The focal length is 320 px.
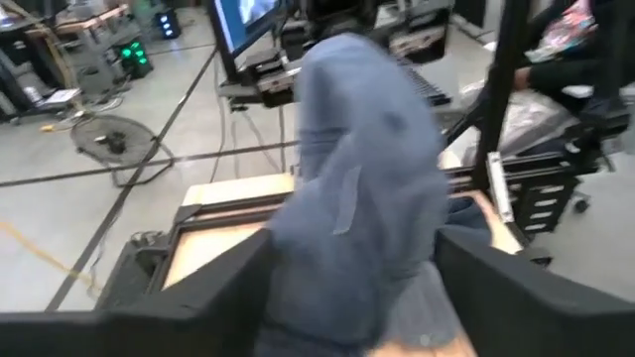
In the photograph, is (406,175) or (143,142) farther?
(143,142)

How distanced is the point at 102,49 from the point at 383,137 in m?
5.744

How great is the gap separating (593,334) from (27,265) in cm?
279.8

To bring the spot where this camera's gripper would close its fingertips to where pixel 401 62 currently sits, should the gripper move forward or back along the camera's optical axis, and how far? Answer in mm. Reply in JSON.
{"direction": "forward", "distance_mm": 201}

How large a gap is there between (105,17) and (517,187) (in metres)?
5.669

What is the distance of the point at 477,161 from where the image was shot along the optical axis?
2.378 feet

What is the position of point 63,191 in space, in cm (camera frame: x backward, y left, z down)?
(-267.4, 216.1, 8.3)

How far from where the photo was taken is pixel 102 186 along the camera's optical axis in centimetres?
265.5

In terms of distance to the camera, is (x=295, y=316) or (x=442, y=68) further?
(x=442, y=68)

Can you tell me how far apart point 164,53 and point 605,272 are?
651.5cm

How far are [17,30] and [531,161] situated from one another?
5.135 meters

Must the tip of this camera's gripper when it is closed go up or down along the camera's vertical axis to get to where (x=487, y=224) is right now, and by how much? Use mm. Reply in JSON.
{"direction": "down", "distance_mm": 66}

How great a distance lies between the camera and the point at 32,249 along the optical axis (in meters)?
2.079

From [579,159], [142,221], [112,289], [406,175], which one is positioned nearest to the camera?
[406,175]

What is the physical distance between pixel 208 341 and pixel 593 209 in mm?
2292

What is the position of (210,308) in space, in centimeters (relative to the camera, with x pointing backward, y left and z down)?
(-6.1, 2.1, 2.4)

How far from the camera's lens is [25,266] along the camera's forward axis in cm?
202.4

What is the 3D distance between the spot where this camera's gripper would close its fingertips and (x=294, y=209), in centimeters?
2.1

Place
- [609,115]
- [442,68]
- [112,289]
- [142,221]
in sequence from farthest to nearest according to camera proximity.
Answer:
[142,221] > [442,68] > [112,289] > [609,115]

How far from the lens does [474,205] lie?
0.640m

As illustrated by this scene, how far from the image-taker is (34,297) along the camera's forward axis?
5.965 ft

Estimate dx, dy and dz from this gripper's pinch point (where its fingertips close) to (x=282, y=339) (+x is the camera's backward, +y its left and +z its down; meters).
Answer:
(-0.001, 0.023, 0.035)

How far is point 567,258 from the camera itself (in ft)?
5.109

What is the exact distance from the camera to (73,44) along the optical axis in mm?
4232

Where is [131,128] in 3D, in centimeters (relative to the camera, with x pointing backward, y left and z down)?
(-244.0, 144.2, -41.0)

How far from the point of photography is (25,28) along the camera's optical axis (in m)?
3.678

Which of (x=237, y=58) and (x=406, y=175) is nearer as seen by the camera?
(x=406, y=175)
